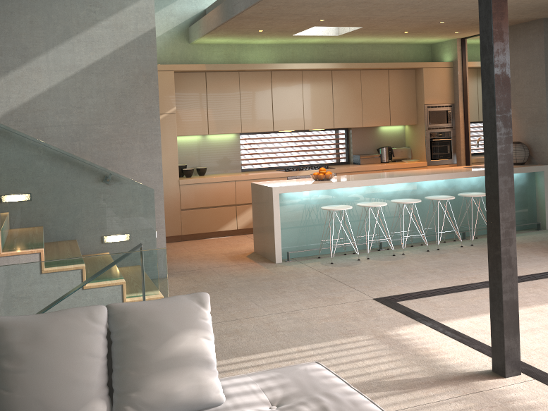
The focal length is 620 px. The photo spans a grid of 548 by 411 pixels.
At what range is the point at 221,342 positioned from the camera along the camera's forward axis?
191 inches

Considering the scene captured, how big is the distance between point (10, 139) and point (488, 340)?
13.3 feet

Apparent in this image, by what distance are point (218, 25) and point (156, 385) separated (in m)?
6.00

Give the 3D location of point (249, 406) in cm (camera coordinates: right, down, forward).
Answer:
(-11, 89, 288)

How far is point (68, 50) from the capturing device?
251 inches

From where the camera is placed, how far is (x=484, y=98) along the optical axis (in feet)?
12.7

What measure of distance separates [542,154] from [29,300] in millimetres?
7630

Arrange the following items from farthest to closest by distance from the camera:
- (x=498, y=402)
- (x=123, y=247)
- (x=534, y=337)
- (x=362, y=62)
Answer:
(x=362, y=62) > (x=123, y=247) > (x=534, y=337) > (x=498, y=402)

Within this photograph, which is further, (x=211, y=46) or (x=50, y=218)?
(x=211, y=46)

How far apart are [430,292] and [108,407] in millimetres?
3891

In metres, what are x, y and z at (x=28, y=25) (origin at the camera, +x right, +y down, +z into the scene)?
(-2.52, -1.84, 6.22)

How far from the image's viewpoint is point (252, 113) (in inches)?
375

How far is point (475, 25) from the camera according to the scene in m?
8.92

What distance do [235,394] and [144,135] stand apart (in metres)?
4.29

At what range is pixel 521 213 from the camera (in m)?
8.88

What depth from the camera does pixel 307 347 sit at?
4684mm

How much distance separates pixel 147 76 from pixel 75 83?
768 mm

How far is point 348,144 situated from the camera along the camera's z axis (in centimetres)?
1073

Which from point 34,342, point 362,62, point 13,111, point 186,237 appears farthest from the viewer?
point 362,62

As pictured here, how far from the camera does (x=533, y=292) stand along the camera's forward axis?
5.91 meters

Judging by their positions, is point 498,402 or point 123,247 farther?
point 123,247

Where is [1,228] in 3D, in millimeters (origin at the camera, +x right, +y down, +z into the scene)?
(-2238, 183, 5128)

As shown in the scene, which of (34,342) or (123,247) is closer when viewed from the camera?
(34,342)
